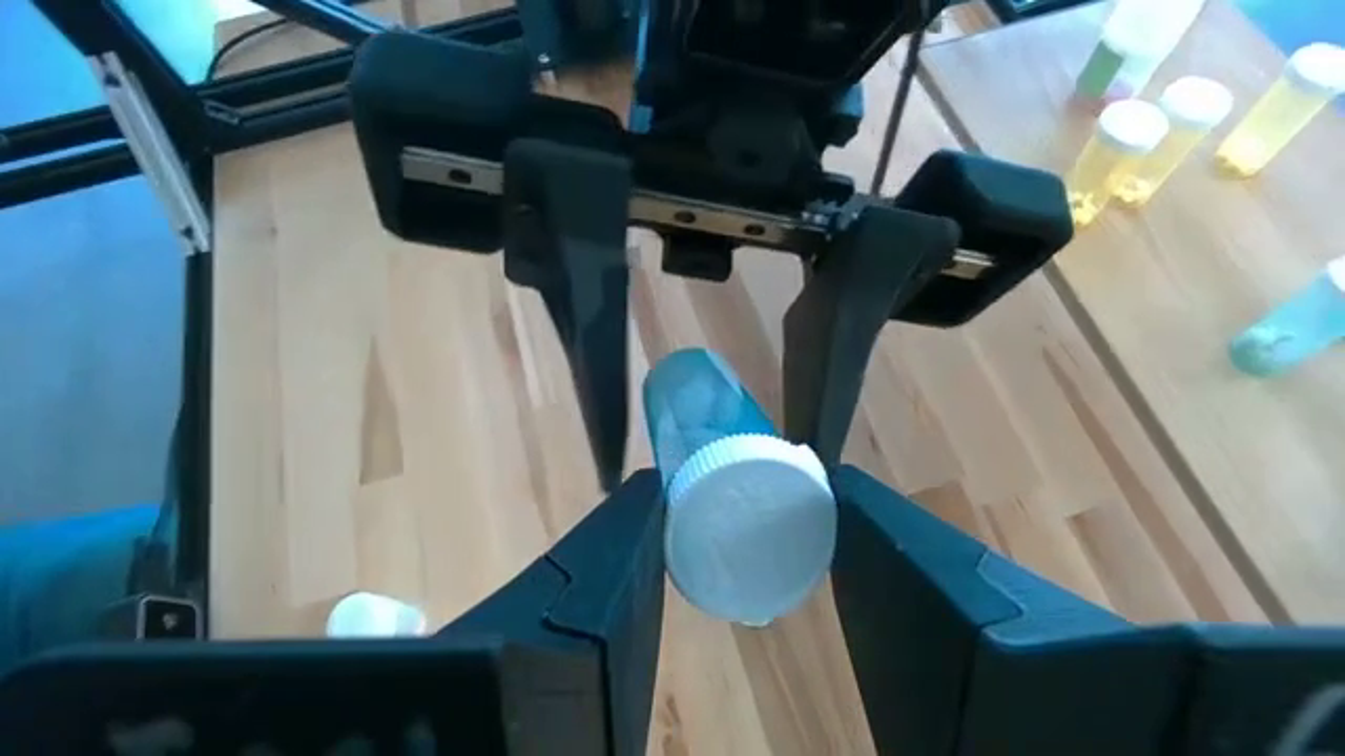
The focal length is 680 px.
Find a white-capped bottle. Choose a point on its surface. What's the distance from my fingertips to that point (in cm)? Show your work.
Where the fingertips would meet: at (752, 494), depth ≈ 10.9 cm
White-capped bottle: at (379, 616), depth ≈ 37.1 cm
Forward = object depth − fingertip depth = 37.1 − 10.9 = 26.2 cm
Right of the fingertips ≈ -17.9 cm
Down from the fingertips ≈ 11.2 cm
Distance = √(forward² + right² + down²) = √(26.2² + (-17.9)² + 11.2²) = 33.6 cm
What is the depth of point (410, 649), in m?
0.04
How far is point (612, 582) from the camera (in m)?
0.07
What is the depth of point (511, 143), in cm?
17.2
